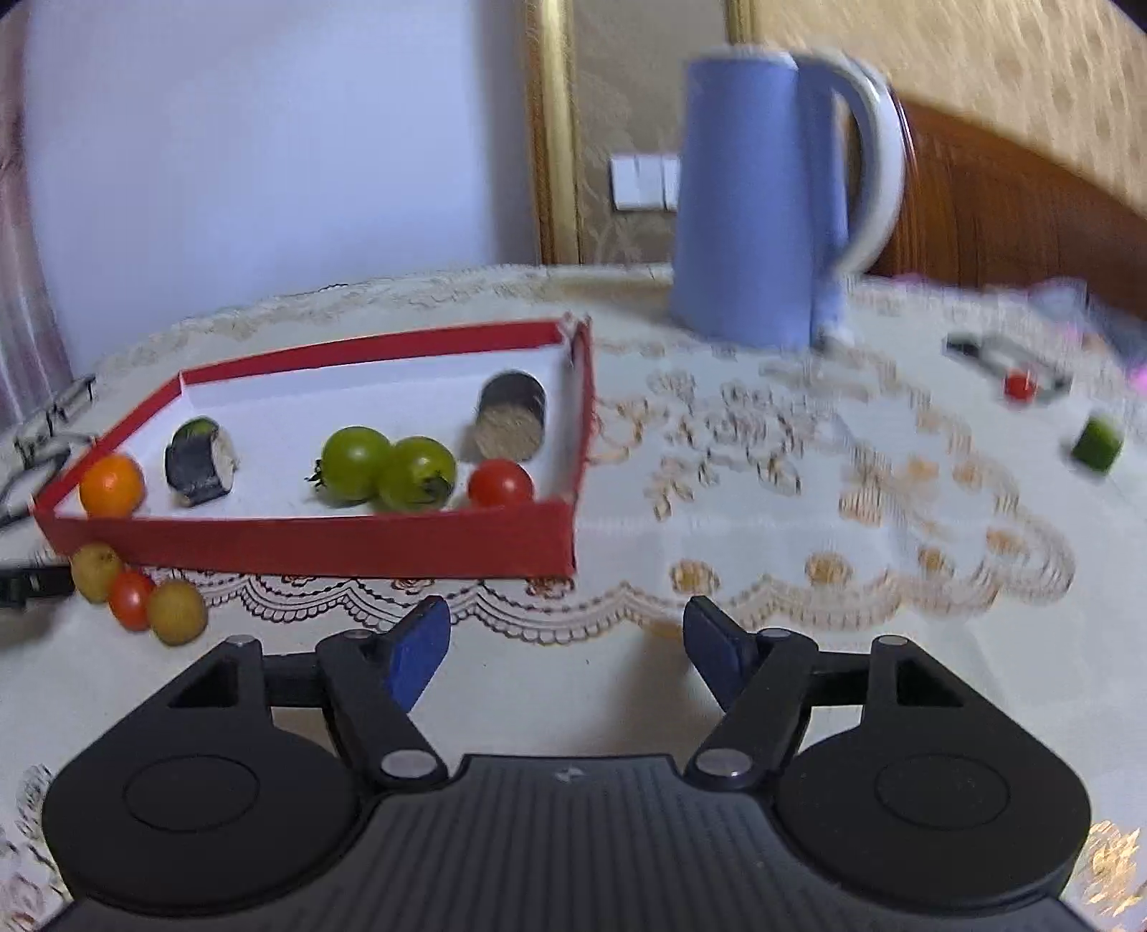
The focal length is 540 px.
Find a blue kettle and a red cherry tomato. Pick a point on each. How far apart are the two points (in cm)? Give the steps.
Blue kettle: pixel (766, 254), depth ≈ 33.7 cm
Red cherry tomato: pixel (500, 480), depth ≈ 20.6 cm
Offset across the image ≈ 23.0 cm
Depth offset = 33.7 - 20.6 = 13.1 cm
Distance = sqrt(offset across the image^2 + depth offset^2) = sqrt(23.0^2 + 13.1^2) = 26.5 cm
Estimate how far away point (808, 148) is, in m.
0.293
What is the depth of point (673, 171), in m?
0.786
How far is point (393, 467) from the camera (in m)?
0.212
